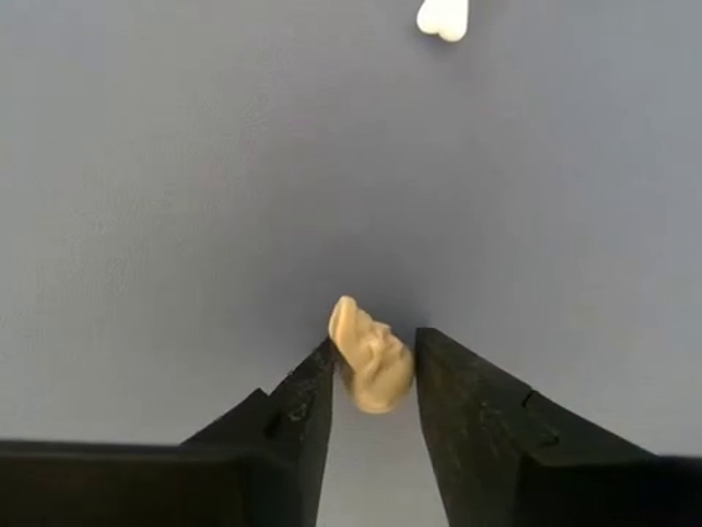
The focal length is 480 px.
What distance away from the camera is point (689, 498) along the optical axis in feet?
0.119

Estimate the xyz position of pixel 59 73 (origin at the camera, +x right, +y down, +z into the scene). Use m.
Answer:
(-0.058, -0.037, 0.090)

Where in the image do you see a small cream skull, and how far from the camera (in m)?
(370, 356), 0.097 m

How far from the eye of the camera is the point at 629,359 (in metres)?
0.111

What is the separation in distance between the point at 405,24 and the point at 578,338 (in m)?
0.077

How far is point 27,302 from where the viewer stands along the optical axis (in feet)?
0.331

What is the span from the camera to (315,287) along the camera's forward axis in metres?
0.103

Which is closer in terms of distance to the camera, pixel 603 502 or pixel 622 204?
pixel 603 502

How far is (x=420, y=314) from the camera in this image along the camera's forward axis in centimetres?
10.6

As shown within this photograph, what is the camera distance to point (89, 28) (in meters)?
0.088

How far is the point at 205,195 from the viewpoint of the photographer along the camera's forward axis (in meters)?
0.097

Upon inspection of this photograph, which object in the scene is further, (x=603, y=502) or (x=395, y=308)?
(x=395, y=308)

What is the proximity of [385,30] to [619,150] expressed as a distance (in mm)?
53

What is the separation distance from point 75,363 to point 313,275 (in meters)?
0.059

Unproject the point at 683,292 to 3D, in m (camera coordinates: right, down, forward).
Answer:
(0.073, 0.006, 0.108)

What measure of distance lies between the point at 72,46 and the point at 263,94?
1.50 inches

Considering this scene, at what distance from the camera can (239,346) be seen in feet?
0.346
